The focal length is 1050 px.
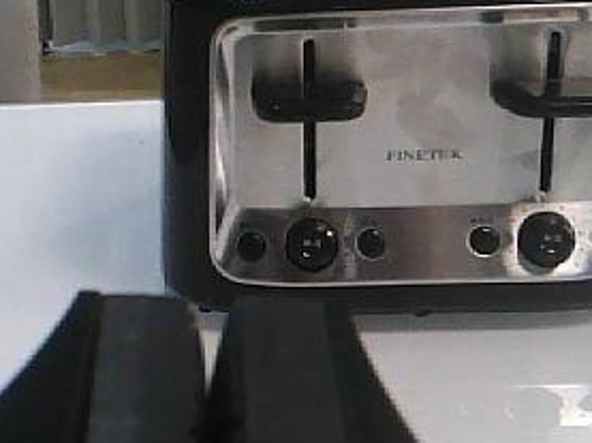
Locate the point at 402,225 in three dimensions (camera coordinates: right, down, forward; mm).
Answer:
(53, 2, 531)

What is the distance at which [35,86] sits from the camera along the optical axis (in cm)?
166.4

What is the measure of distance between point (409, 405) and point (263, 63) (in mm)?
171

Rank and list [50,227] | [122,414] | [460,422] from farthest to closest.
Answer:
[50,227], [460,422], [122,414]

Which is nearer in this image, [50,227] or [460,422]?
[460,422]

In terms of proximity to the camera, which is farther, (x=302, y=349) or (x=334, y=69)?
(x=334, y=69)

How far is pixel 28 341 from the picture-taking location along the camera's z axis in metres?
0.54

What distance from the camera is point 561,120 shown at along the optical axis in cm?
51.4

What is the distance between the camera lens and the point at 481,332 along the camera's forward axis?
547mm

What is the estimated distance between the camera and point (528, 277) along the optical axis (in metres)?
0.53

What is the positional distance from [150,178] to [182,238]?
0.743 feet

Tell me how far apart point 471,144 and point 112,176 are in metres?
0.32

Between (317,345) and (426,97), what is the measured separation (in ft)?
1.35

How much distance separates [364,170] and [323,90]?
0.05 m

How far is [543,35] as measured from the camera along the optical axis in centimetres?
49.9

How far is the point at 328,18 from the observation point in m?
0.49

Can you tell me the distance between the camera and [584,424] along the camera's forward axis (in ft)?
1.55

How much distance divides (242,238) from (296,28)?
0.361 ft

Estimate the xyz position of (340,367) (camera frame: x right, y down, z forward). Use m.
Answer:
(0.004, 0.014, 0.105)

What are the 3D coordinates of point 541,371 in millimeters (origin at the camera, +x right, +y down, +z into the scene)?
(115, 69, 513)

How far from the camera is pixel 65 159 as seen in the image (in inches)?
31.11

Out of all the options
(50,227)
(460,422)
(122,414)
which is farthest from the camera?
(50,227)

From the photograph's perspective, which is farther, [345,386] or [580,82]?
[580,82]
